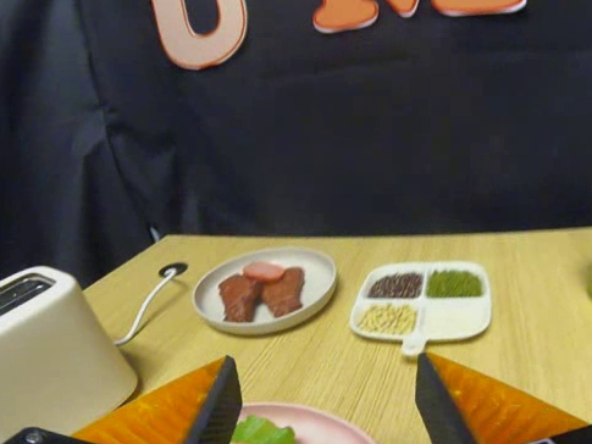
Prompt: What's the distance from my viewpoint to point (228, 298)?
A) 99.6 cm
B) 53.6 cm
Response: B

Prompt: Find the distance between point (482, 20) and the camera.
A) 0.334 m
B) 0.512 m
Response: B

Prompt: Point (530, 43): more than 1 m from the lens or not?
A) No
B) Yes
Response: A

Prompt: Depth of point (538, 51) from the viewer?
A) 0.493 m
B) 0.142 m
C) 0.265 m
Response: A

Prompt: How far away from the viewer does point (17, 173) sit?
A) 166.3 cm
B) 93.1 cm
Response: B

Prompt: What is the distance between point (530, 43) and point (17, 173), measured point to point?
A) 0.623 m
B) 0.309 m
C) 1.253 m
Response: C

